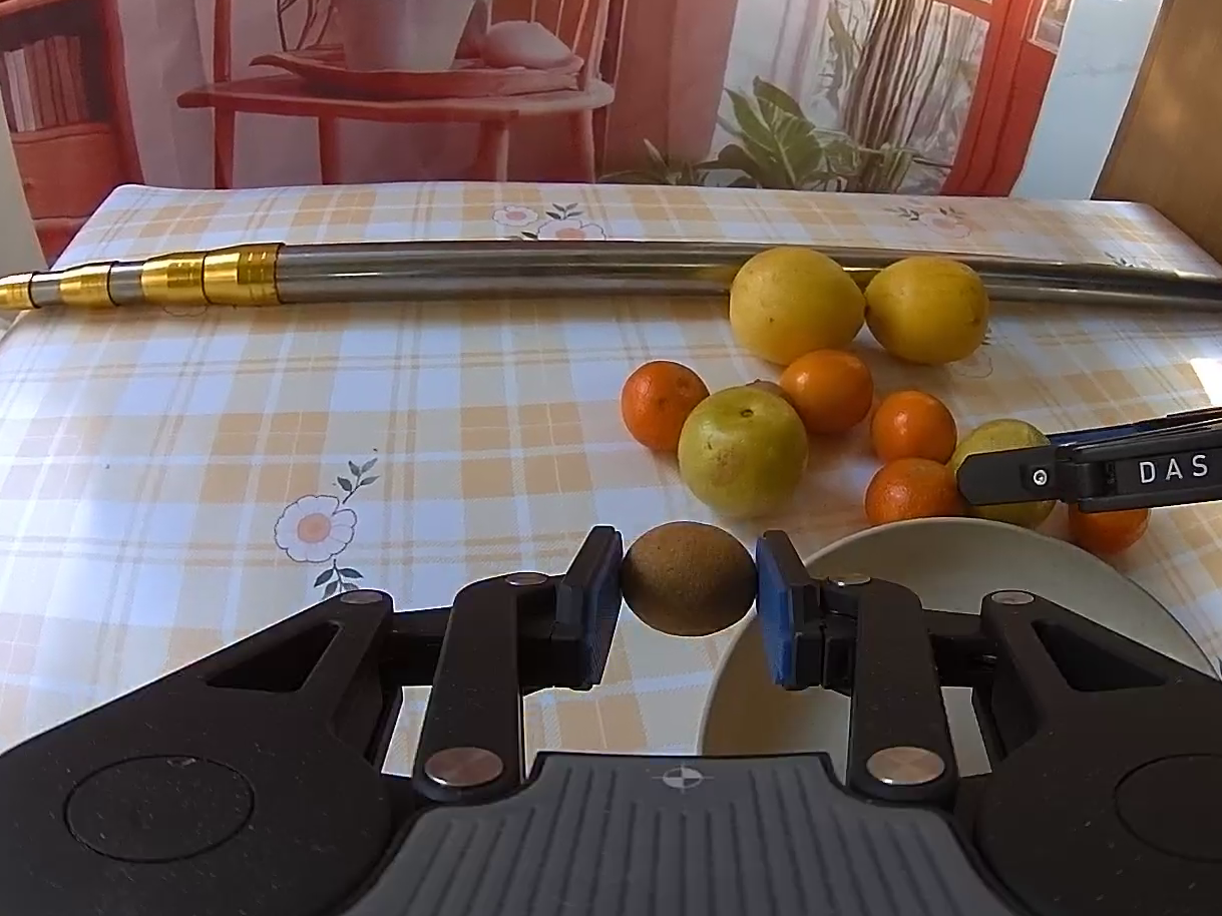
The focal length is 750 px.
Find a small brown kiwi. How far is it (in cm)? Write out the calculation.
Pixel: (689, 578)
Edge pixels: (688, 521), (688, 635)
Size in the image = 635 - 521 = 114 px
Real size ≈ 2.2 cm
Depth = focal length * real size / size in the image = 750 * 2.2 / 114 = 14.5 cm
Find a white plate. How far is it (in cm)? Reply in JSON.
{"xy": [950, 560], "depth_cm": 24.8}
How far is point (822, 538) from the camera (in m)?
0.27
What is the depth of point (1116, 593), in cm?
23.6
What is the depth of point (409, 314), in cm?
33.8
